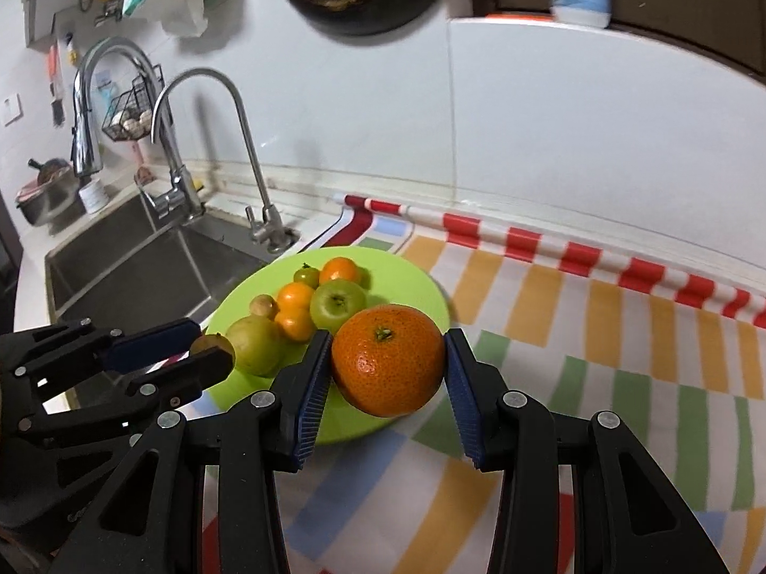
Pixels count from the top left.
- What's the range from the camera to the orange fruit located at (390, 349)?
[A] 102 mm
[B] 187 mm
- [A] 102 mm
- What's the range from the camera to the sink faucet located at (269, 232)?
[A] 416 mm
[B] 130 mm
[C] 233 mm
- [A] 416 mm
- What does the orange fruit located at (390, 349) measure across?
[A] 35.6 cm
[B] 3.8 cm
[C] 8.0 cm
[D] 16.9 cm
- [B] 3.8 cm
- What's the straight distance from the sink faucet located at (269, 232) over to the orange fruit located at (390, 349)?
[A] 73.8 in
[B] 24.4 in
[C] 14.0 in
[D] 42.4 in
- [C] 14.0 in
